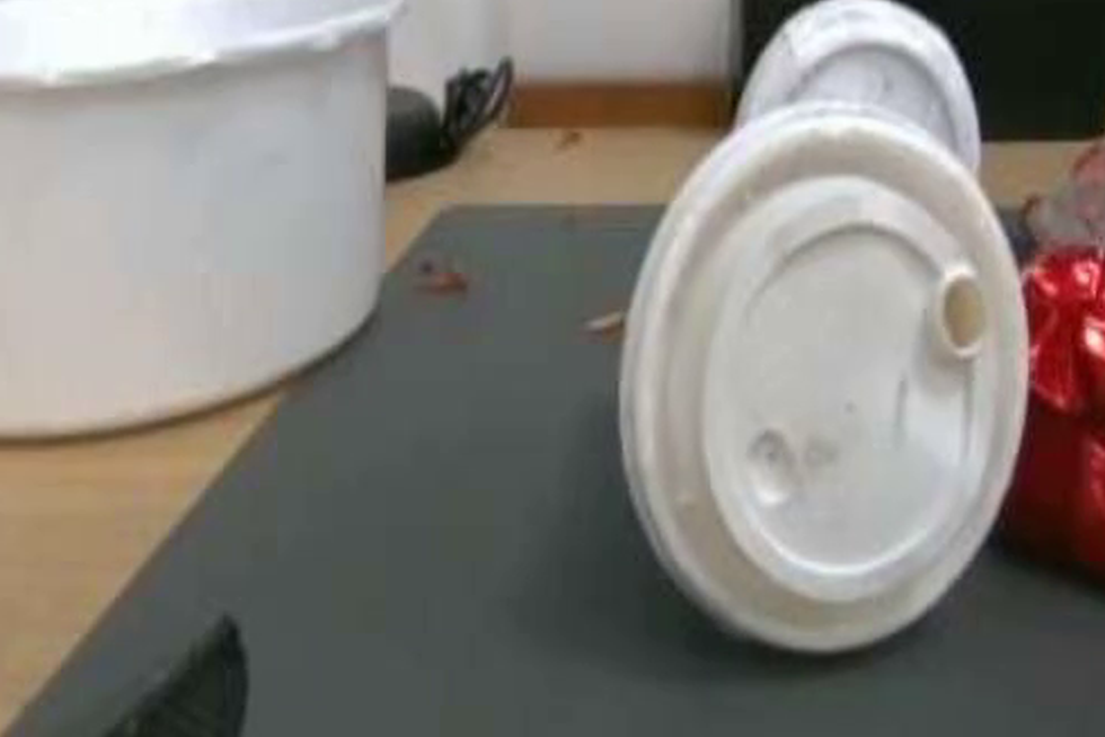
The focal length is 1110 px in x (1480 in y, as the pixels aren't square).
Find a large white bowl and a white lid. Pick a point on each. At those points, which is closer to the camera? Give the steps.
Large white bowl: at (95, 210), depth ≈ 32.9 cm
White lid: at (824, 330), depth ≈ 22.2 cm
Comparison: 22.2 < 32.9
Closer to the camera: white lid
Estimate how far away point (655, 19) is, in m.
0.74
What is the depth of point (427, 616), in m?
0.27
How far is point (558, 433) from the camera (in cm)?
35.4
